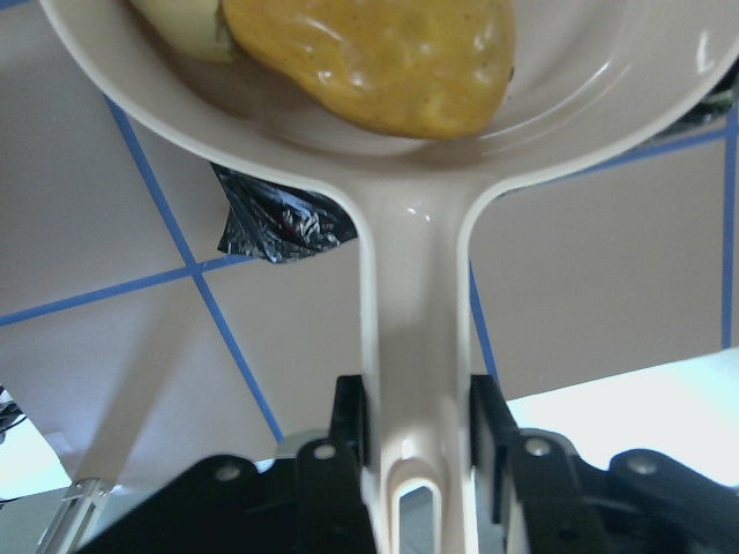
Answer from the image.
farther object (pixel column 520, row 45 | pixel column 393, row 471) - pixel column 520, row 45
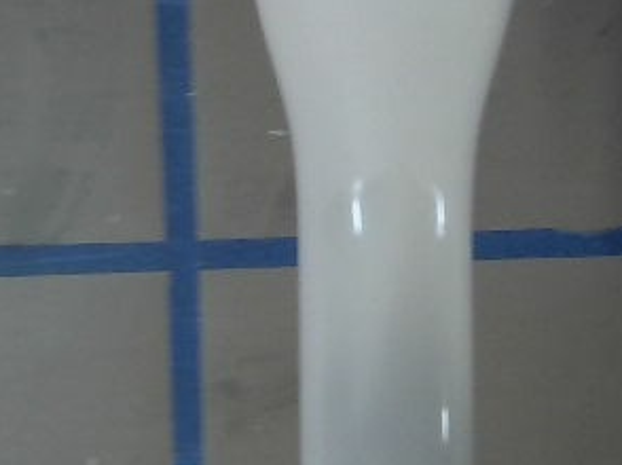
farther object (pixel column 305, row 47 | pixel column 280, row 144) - pixel column 280, row 144
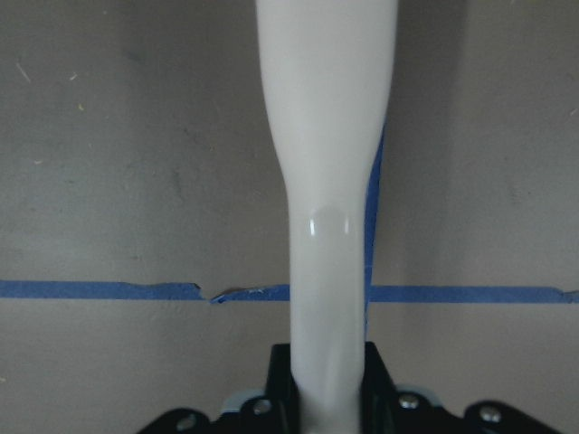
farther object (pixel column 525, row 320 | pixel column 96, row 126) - pixel column 525, row 320
